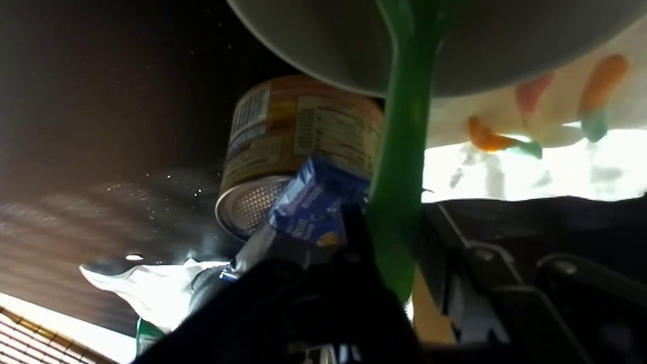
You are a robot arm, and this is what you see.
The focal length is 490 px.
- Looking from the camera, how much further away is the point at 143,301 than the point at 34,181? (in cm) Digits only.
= 18.8
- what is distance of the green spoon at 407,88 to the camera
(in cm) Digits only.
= 14.8
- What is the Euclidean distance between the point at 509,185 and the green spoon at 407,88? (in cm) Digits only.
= 18.3
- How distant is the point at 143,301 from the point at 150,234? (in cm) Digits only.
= 15.7
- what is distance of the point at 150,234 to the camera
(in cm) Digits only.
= 41.8
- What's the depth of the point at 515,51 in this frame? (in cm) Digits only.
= 14.5
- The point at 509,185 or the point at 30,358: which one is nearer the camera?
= point at 509,185
